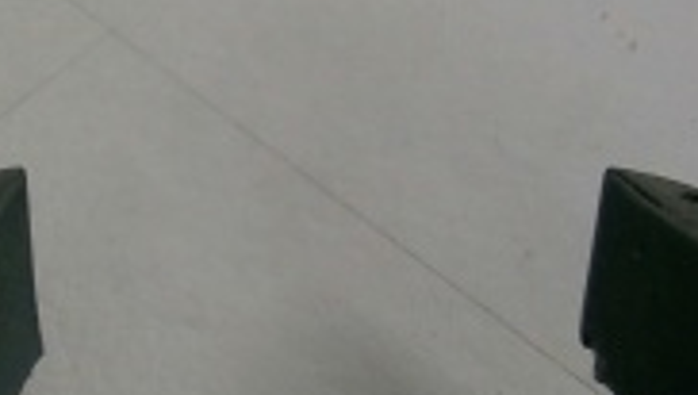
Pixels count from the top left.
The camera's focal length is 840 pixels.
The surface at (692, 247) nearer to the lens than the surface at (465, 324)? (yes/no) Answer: yes
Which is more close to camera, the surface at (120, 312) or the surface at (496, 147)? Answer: the surface at (120, 312)
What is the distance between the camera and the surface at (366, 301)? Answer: roughly 14.6cm
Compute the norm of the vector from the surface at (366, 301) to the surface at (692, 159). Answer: roughly 7.3cm
